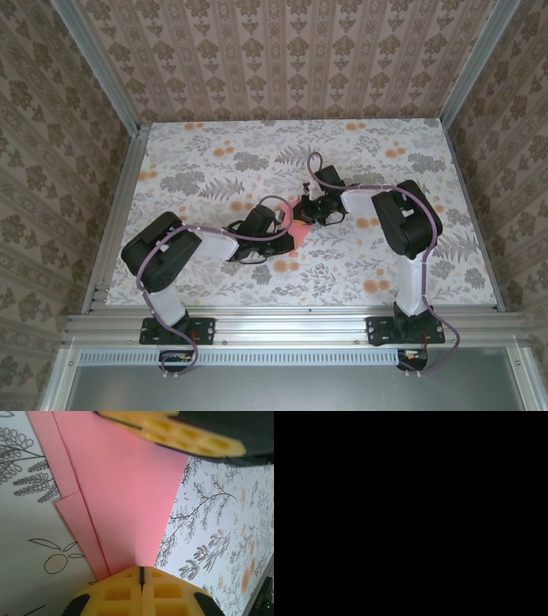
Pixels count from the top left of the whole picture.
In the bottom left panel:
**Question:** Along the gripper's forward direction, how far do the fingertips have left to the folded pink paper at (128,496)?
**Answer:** 13 mm

